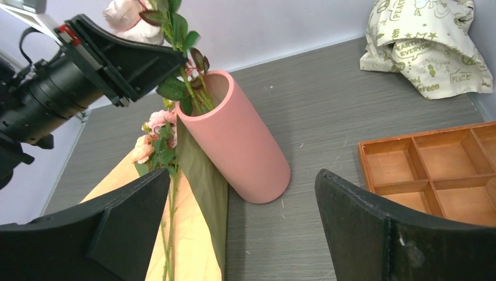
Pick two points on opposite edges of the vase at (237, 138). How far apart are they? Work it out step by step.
Actual span ≈ 9.8 cm
Opposite edges: (210, 159), (261, 120)
Span in pixels = sqrt((261 - 210)^2 + (159 - 120)^2) = 64 px
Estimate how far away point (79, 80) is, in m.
0.260
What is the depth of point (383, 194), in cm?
43.4
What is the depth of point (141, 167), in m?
0.638
